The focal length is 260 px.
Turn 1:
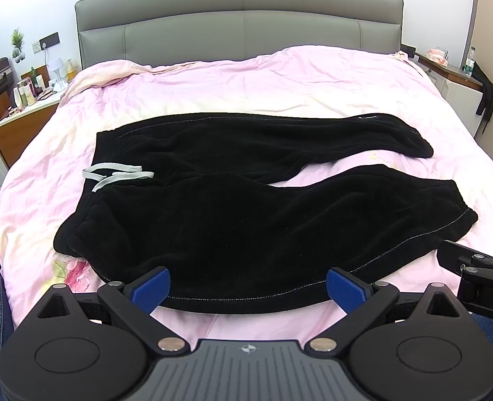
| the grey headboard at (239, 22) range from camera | 1053 mm |
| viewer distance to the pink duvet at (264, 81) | 839 mm |
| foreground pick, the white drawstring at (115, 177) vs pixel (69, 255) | pixel (69, 255) |
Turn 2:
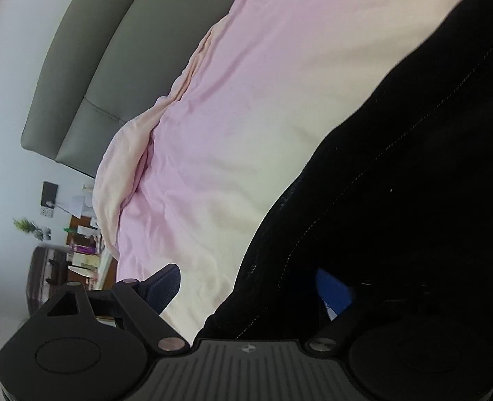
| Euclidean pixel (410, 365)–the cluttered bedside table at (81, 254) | 1462 mm |
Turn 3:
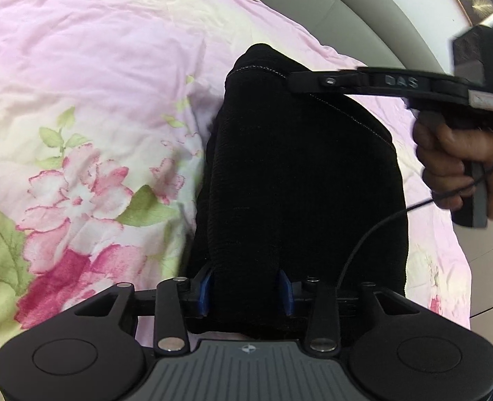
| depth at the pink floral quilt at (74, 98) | 171 mm |
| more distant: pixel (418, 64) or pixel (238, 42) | pixel (418, 64) |
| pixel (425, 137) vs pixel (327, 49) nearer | pixel (425, 137) |
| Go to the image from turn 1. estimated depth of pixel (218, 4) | 1018 mm |
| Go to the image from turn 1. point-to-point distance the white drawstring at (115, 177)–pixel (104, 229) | 136 mm |
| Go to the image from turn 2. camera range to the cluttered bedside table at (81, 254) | 1143 mm |
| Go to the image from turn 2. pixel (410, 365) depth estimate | 43 mm |
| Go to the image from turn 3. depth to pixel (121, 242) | 148 mm |
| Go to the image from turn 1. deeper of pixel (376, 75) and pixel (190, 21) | pixel (190, 21) |
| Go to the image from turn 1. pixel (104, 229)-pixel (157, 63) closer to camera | pixel (104, 229) |
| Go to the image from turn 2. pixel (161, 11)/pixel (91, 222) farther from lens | pixel (91, 222) |
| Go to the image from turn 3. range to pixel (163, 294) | 87 mm |
